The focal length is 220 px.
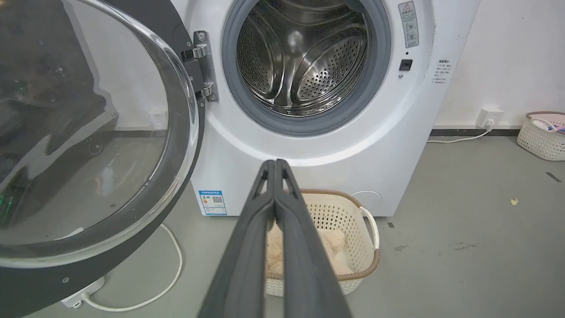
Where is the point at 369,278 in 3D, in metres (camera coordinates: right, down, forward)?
(0.229, 0.323, 0.550)

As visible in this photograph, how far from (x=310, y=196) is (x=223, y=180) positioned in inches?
9.64

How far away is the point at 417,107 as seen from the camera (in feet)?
1.516

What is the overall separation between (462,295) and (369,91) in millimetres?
551

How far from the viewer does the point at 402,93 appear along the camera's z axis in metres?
0.464

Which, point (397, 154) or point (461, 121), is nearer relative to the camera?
point (397, 154)

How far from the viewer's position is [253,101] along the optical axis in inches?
19.42

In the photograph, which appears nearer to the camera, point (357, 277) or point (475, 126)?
point (357, 277)

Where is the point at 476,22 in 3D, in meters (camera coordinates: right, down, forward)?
(0.780, -0.524, 0.810)

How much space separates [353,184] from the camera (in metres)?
0.596

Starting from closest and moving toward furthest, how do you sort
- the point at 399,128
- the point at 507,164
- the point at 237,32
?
the point at 237,32, the point at 399,128, the point at 507,164

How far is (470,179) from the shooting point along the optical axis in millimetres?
848

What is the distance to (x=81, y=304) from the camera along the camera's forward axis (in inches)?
19.87

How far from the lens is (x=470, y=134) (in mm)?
1094

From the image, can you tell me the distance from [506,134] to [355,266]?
1.224 m

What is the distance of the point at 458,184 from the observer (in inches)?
32.51

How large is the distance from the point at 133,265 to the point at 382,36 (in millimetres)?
826

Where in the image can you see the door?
(88, 133)
